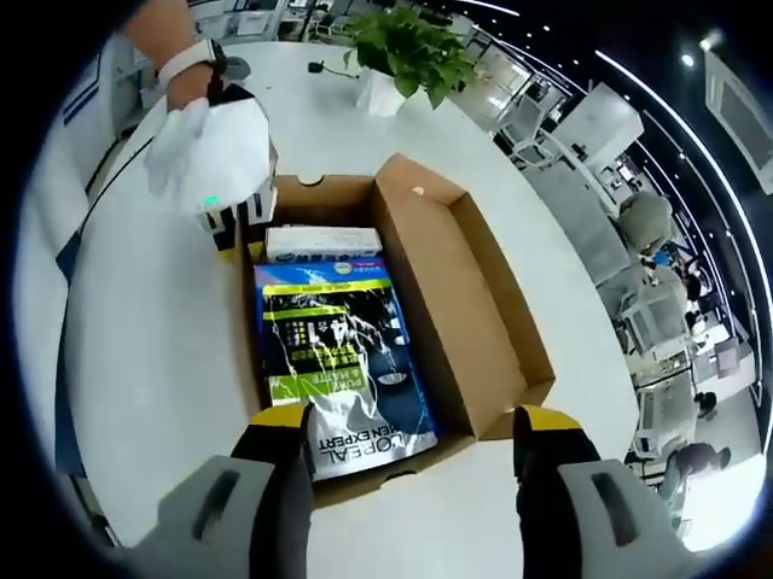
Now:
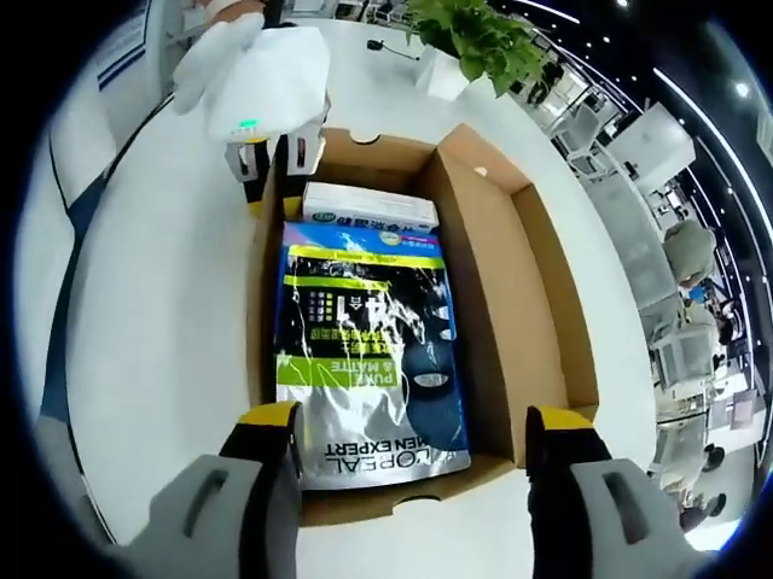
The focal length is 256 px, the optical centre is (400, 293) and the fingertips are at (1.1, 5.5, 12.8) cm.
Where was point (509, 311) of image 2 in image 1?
[452, 314]
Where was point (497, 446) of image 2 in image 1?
[457, 425]
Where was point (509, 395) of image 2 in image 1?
[458, 382]
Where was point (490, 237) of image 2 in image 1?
[429, 252]
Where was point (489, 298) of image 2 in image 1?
[430, 306]
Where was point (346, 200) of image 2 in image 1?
[301, 241]
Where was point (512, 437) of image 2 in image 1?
[469, 416]
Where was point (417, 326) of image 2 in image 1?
[374, 337]
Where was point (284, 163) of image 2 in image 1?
[245, 215]
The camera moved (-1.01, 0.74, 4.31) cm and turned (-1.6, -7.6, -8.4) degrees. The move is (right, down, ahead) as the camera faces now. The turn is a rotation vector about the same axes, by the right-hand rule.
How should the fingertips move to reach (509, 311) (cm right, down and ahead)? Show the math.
In image 1: (452, 314)
Lens distortion: too large to triangulate
Depth ≈ 19.7 cm
Right of the camera ≈ 8.9 cm
Down from the camera ≈ 1.5 cm
Offset = (right, down, depth) - fingertips = (8.9, 1.5, 19.7) - (1.1, 5.5, 12.8) = (7.8, -4.0, 6.9) cm
Would closing now pinch that exact spot? no
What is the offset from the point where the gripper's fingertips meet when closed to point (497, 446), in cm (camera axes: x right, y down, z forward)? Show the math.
In image 1: (457, 425)
Lens distortion: too large to triangulate
Depth ≈ 15.6 cm
Right of the camera ≈ 7.1 cm
Down from the camera ≈ 11.4 cm
Offset = (right, down, depth) - fingertips = (7.1, 11.4, 15.6) - (1.1, 5.5, 12.8) = (6.0, 5.9, 2.8) cm
Would closing now pinch that exact spot? no
